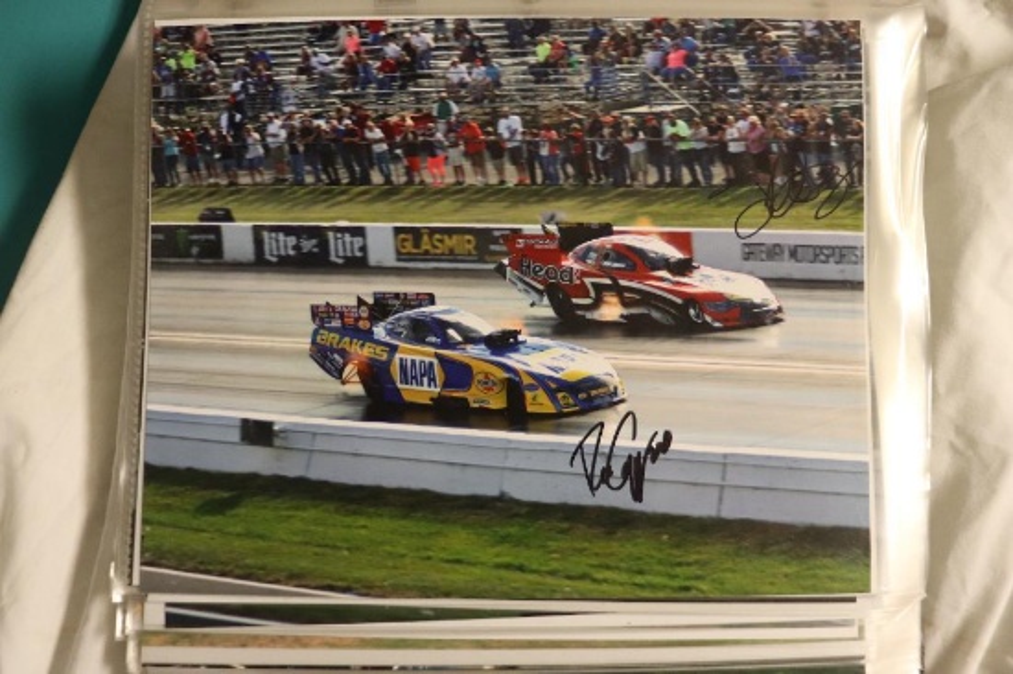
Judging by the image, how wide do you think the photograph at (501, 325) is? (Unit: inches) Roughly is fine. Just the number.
10
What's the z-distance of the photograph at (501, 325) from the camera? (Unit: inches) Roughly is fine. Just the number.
23
